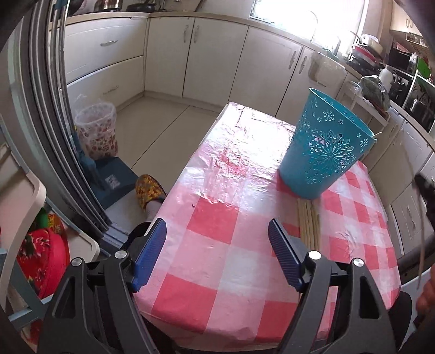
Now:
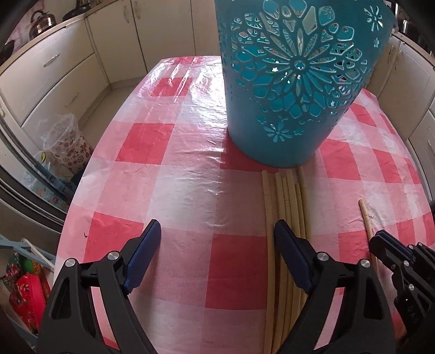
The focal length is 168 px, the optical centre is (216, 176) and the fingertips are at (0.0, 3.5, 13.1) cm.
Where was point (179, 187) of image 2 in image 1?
[257, 194]
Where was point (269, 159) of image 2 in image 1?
[299, 192]
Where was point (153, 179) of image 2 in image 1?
[241, 185]
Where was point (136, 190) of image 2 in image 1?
[232, 188]
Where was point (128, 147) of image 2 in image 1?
[221, 161]
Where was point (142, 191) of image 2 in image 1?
[236, 190]
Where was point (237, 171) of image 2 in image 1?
[284, 194]
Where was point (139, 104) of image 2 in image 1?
[223, 135]
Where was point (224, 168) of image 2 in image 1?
[278, 190]
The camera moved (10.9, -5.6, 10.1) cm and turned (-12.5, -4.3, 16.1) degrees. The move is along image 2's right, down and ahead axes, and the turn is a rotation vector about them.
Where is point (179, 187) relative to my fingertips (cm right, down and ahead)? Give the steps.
Same point in image 1: (257, 194)
Lens distortion: small
Corrected for the turn = (257, 194) rotated by (12.5, 4.3, -16.1) degrees = (269, 143)
Parallax in x = 269 - 179 = 90 px
Pixels from centre = 269 - 216 = 53 px
Depth = (focal length * move right - pixels from centre * move ahead) / parallax = (168 * 10.9 - 53 * 10.1) / 90 = (1831.2 - 535.3) / 90 = 1295.9 / 90 = 14.4 cm
Right of the camera = (x - centre x) * depth / focal length = (179 - 216) * 14.4 / 168 = -3.2 cm
Down from the camera = (y - centre y) * depth / focal length = (187 - 176) * 14.4 / 168 = 0.9 cm
Offset = (right, down, depth) - fingertips = (-3.2, 0.9, 14.4) - (0.0, 3.5, 13.1) = (-3.2, -2.6, 1.3) cm
Between the fingers? no
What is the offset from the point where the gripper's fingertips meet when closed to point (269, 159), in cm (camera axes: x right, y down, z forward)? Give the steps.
Same point in image 1: (299, 192)
Lens distortion: too large to triangulate
Depth ≈ 14.1 cm
Right of the camera ≈ 4.6 cm
Down from the camera ≈ -1.5 cm
Offset = (right, down, depth) - fingertips = (4.6, -1.5, 14.1) - (0.0, 3.5, 13.1) = (4.6, -5.0, 1.0) cm
Between the fingers? no
